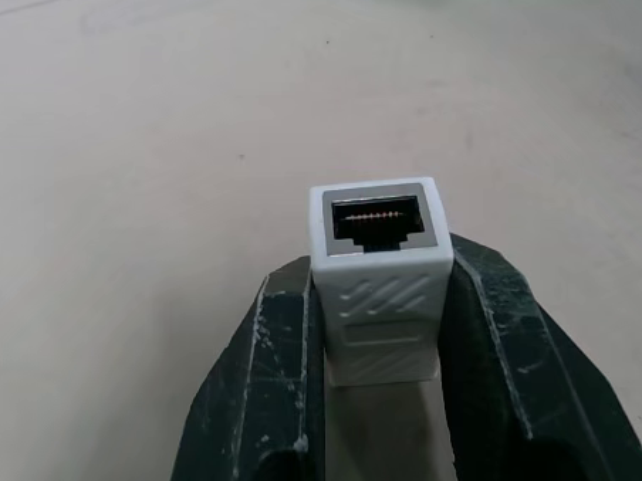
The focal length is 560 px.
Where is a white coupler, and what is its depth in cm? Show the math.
Position in the image: (375, 277)
Edge pixels: (315, 287), (450, 277)
Size in the image = √((450 - 315)² + (287 - 277)²) = 135 px
True size ≈ 2.0 cm
Depth = focal length · true size / size in the image = 560 · 2.0 / 135 = 8.3 cm
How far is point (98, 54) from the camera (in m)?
0.201
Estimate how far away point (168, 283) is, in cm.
11.9
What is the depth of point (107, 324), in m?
0.113
